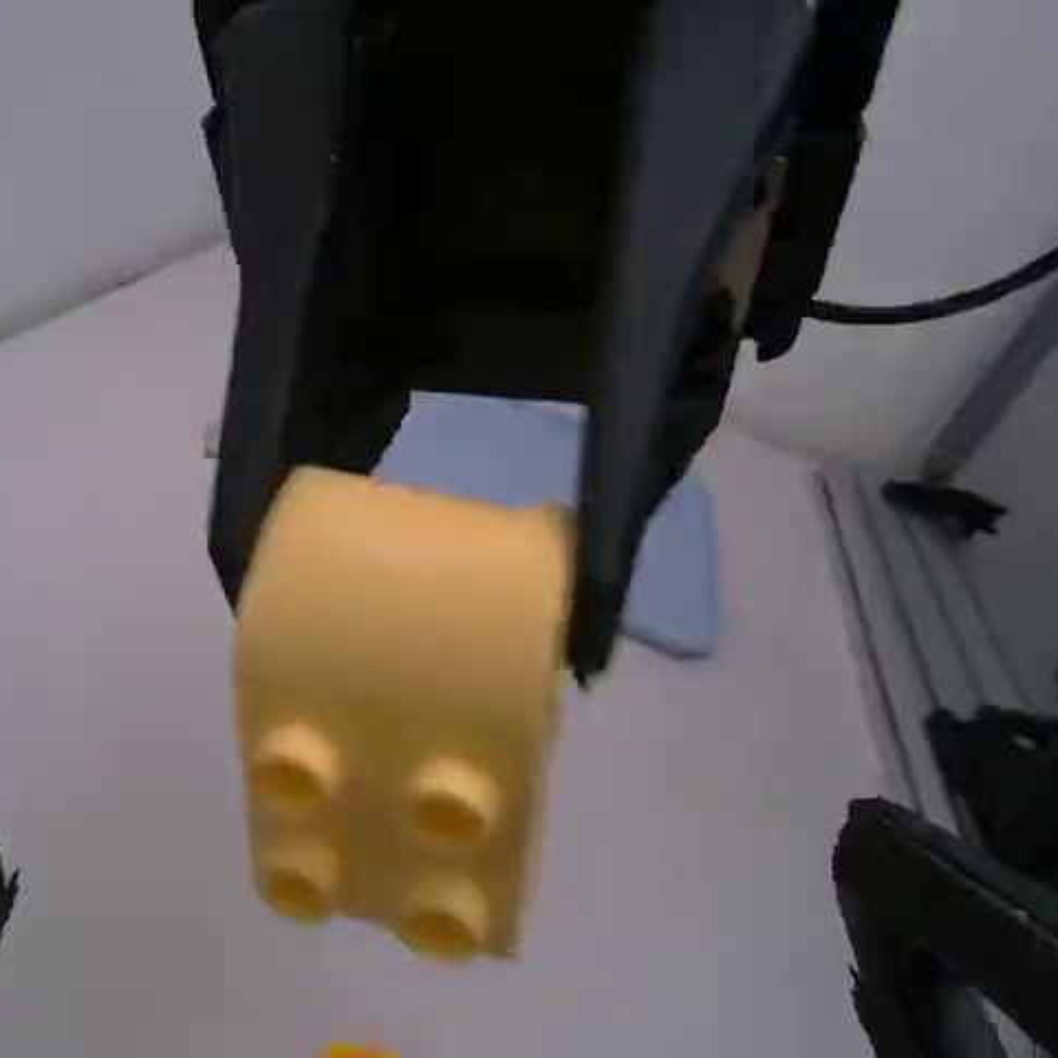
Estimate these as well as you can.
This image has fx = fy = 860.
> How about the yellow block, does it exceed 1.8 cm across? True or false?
true
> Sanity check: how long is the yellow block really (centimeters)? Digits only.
4.4
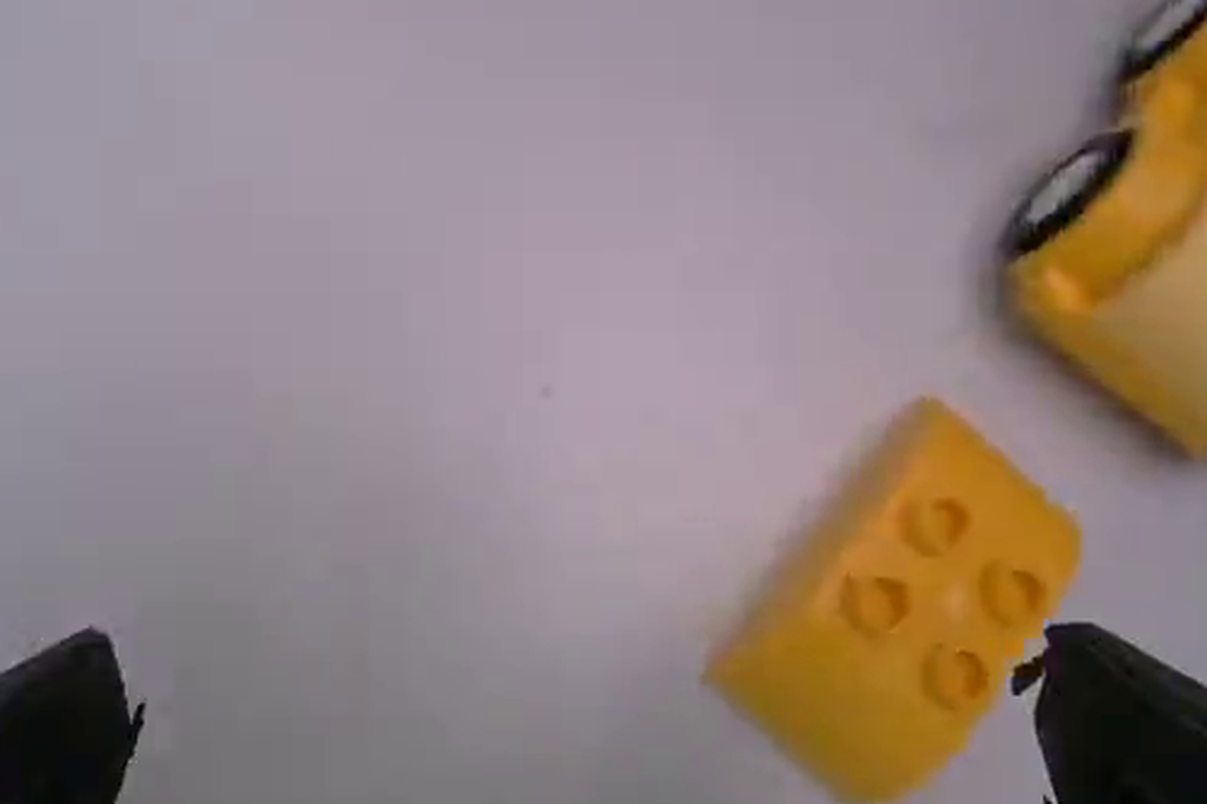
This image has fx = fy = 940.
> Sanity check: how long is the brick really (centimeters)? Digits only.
6.0
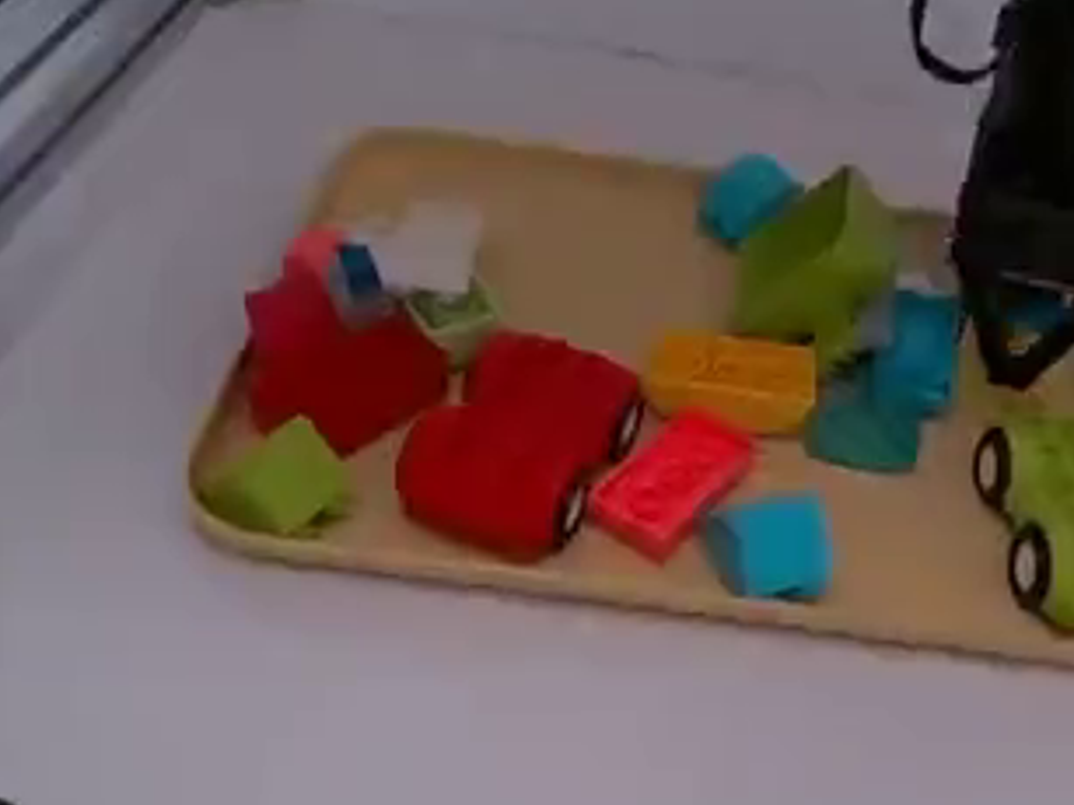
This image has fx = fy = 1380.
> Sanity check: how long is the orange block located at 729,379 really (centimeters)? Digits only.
6.1
